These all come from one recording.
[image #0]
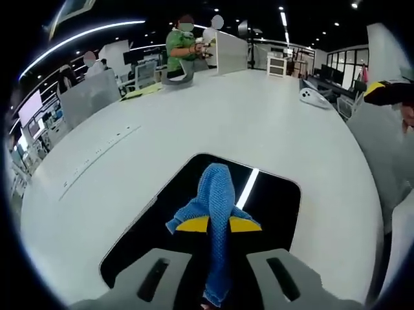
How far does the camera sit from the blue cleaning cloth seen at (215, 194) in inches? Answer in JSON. {"estimate_in": 4.7}
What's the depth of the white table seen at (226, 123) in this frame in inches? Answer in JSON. {"estimate_in": 11.3}
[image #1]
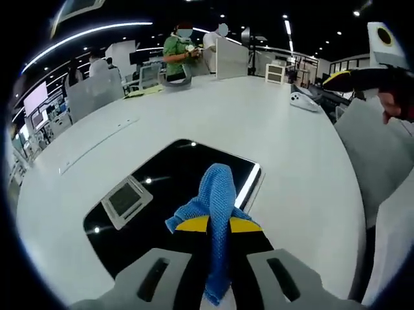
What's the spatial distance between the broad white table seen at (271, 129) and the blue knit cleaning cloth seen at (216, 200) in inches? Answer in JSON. {"estimate_in": 9.5}
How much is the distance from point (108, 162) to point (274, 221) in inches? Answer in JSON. {"estimate_in": 11.2}
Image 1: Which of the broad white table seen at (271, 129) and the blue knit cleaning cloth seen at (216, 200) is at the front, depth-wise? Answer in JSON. {"estimate": "blue knit cleaning cloth"}
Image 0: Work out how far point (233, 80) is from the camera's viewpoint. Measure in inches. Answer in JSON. {"estimate_in": 27.4}
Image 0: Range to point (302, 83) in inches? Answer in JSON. {"estimate_in": 18.4}
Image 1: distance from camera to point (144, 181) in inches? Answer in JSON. {"estimate_in": 6.6}
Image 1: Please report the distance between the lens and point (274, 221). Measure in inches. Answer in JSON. {"estimate_in": 5.0}
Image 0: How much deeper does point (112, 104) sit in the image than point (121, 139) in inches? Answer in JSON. {"estimate_in": 13.0}
